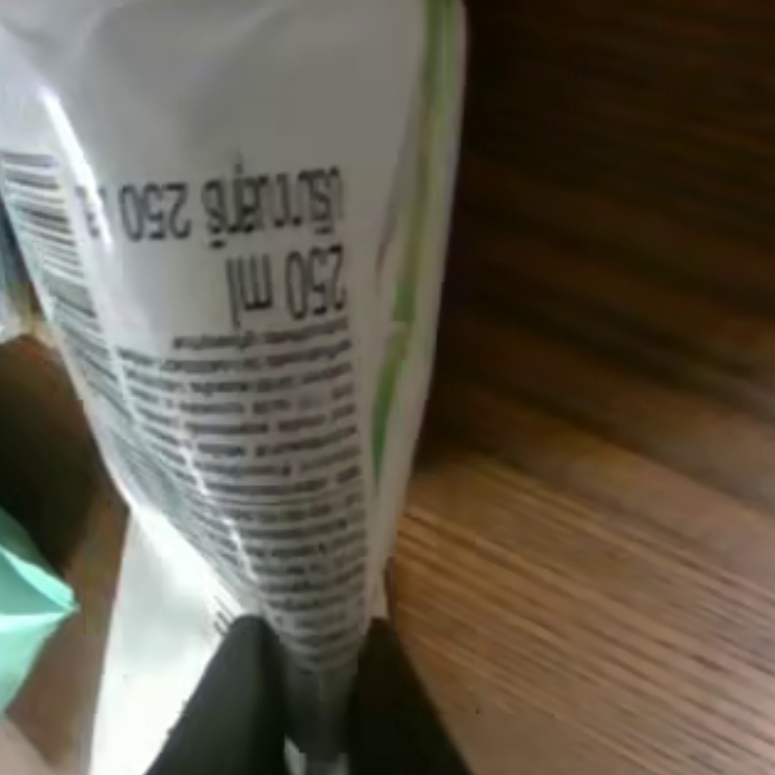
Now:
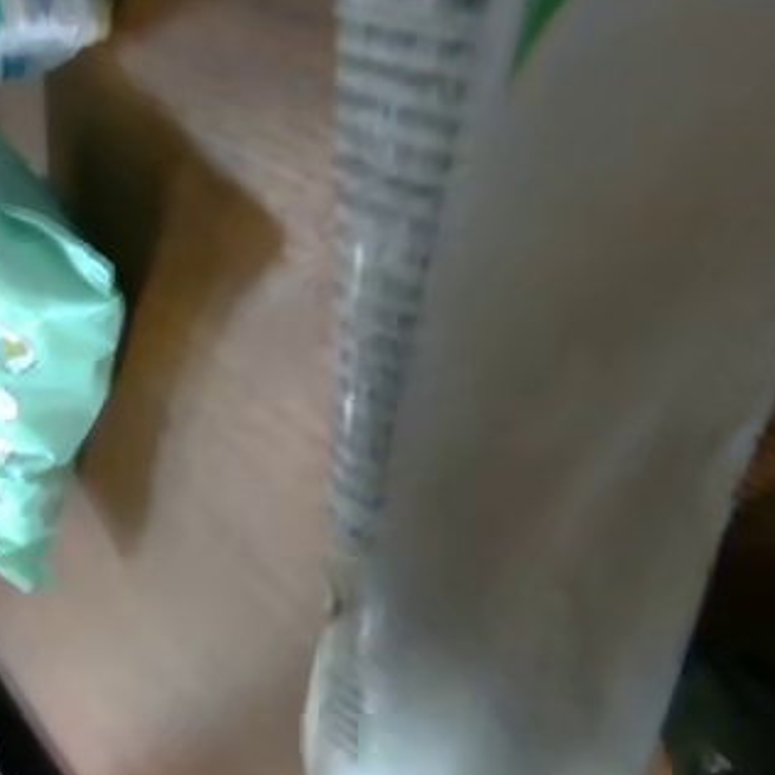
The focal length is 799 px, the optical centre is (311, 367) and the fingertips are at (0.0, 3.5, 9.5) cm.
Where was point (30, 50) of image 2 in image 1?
out of view
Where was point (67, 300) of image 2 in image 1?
[15, 612]
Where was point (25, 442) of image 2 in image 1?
out of view
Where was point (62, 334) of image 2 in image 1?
[6, 638]
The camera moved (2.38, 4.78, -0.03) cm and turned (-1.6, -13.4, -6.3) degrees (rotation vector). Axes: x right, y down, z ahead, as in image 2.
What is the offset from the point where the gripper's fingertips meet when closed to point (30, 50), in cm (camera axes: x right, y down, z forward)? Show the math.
Match in image 1: out of view, so can't triangulate
Estimated depth ≈ 15.2 cm
Right of the camera = (x - centre x) * depth / focal length = (30 - 311) * 15.2 / 799 = -5.3 cm
Down from the camera = (y - centre y) * depth / focal length = (50 - 367) * 15.2 / 799 = -6.0 cm
Offset = (right, down, depth) - fingertips = (-5.3, -6.0, 15.2) - (0.0, 3.5, 9.5) = (-5.3, -9.5, 5.7) cm
Between the fingers? no
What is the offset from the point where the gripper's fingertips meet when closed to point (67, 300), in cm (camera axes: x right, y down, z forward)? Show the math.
Match in image 1: (15, 612)
Lens distortion: small
Without the rotation = (15, 612) rotated by (1.6, 13.4, 6.3) degrees = (193, 552)
Shift in y = 552 - 300 = 252 px
Pixels from centre = 552 - 367 = 185 px
Depth = (focal length * move down - pixels from centre * move ahead) / shift = (799 * 4.78 - 185 * (-0.03)) / 252 = (3819.22 - (-5.55)) / 252 = 3824.77 / 252 = 15.2 cm
Right of the camera = (x - centre x) * depth / focal length = (67 - 311) * 15.2 / 799 = -4.6 cm
Down from the camera = (y - centre y) * depth / focal length = (300 - 367) * 15.2 / 799 = -1.3 cm
Offset = (right, down, depth) - fingertips = (-4.6, -1.3, 15.2) - (0.0, 3.5, 9.5) = (-4.6, -4.8, 5.7) cm
Between the fingers? no
